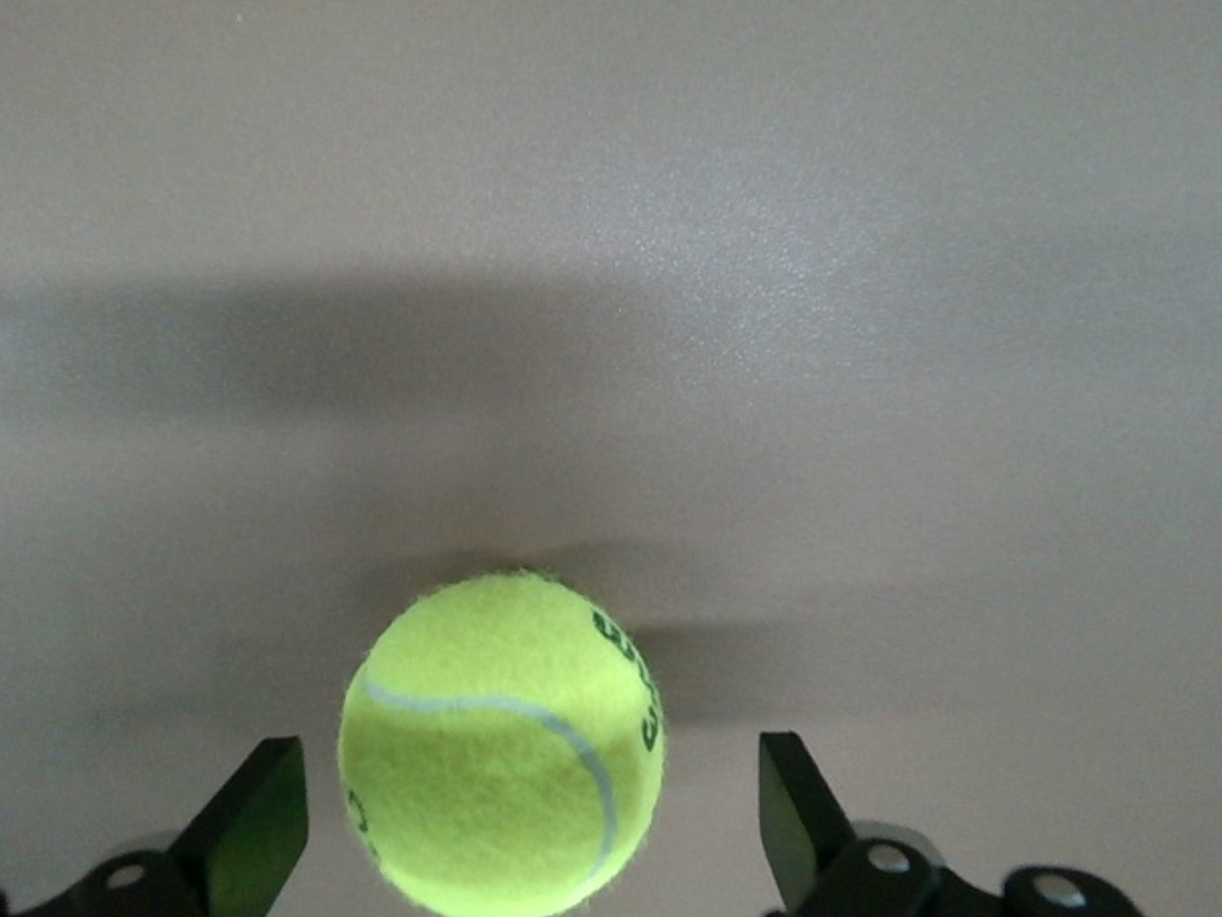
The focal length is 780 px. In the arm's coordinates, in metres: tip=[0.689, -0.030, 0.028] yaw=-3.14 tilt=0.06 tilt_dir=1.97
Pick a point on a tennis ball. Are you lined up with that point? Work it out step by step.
Tennis ball: at (501, 743)
Where the gripper would land: (532, 748)
Error right in the image: about -0.005 m
Error up in the image: about 0.014 m
Image right, in the arm's axes = (cos(yaw), sin(yaw)) = (cos(-3.14), sin(-3.14)) = (-1.000, -0.002)
Image up, in the arm's axes = (-sin(yaw), cos(yaw)) = (0.002, -1.000)
Move = error right * image right + error up * image up = -0.005 * (-1.000, -0.002) + 0.014 * (0.002, -1.000) = (0.005, -0.014) m
New position = tip + move = (0.689, -0.030) + (0.005, -0.014) = (0.694, -0.044) m
Distance to move = sqrt(0.005^2 + (-0.014)^2) = 0.015 m
Lined up (within 0.02 m)? 0.015 < 0.02, so yes
